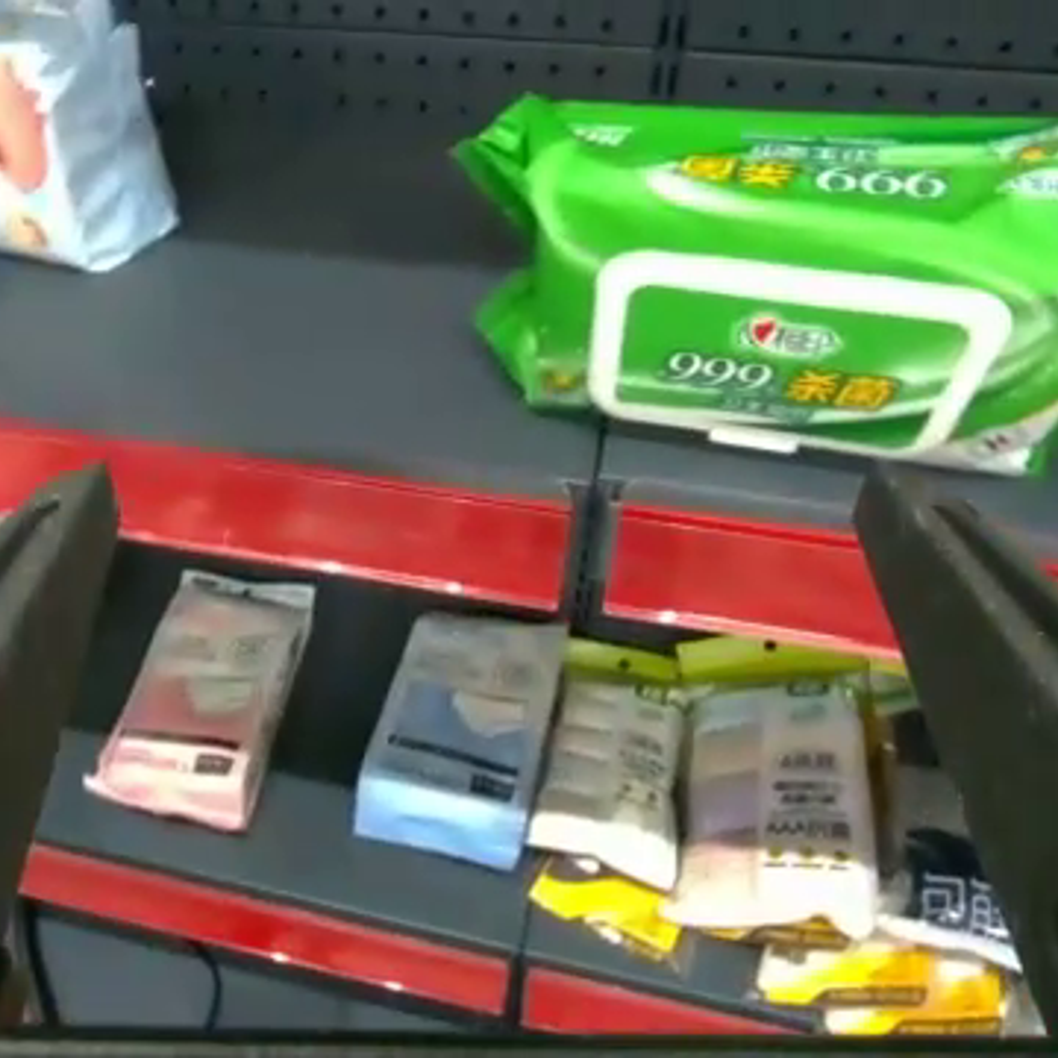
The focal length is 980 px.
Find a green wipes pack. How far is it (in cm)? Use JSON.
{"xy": [853, 265], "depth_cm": 27.5}
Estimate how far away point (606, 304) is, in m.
0.302
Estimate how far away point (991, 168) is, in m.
0.279
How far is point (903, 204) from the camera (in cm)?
27.2
